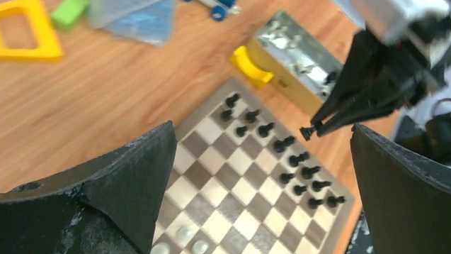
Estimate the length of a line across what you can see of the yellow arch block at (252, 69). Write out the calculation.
Physical size ≈ 7.7 cm
Opposite edges: (234, 51), (266, 83)
Size in pixels = √((266 − 234)² + (83 − 51)²) = 45 px
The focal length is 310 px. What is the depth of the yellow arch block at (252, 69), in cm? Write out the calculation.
Depth = focal length × physical size / size in pixels = 310 × 7.7 / 45 = 53.0 cm
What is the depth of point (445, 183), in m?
0.080
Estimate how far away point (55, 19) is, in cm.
40.0
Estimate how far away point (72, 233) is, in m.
0.069
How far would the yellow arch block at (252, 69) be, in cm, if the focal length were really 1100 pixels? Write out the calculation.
Depth = focal length × physical size / size in pixels = 1100 × 7.7 / 45 = 188.2 cm
